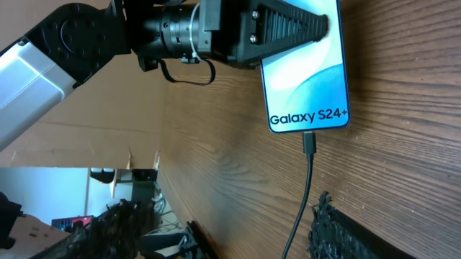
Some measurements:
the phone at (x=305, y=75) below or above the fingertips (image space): above
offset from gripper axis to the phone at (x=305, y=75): right 0.068 m, up 0.028 m
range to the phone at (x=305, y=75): 0.211 m
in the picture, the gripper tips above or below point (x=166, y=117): below
